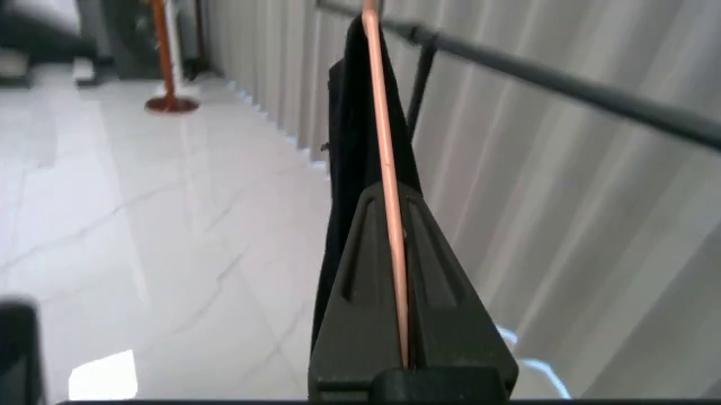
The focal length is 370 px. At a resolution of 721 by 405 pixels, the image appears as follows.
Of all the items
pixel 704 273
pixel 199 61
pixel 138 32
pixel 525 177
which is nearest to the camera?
pixel 704 273

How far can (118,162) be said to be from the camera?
6.968ft

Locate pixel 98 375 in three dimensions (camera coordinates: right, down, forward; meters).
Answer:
(-0.808, 0.538, 1.124)

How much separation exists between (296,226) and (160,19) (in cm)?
194.3

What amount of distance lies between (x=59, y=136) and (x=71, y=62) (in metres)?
1.22

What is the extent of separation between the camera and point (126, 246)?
159.0 cm

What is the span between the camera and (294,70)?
2.33 meters

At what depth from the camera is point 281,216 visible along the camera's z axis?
194.5 centimetres

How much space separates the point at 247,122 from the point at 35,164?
131.5 cm

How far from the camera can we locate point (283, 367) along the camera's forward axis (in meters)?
1.26

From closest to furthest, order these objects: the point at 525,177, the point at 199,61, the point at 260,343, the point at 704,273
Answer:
1. the point at 704,273
2. the point at 525,177
3. the point at 260,343
4. the point at 199,61

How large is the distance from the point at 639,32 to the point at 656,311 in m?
0.67

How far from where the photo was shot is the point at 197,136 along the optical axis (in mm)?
2520

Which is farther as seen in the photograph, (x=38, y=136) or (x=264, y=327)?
(x=38, y=136)

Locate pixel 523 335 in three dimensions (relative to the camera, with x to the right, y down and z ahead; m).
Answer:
(0.562, 0.452, 1.233)

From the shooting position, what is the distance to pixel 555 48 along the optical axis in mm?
965

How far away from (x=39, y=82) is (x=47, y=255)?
86.57 inches

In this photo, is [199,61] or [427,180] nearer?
[427,180]

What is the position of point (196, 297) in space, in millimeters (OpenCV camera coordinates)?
(-638, 375, 1440)

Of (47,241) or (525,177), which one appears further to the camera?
(47,241)

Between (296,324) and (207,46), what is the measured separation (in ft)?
10.80

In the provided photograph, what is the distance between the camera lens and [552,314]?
1147 mm

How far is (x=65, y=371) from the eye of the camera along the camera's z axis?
1.12 metres
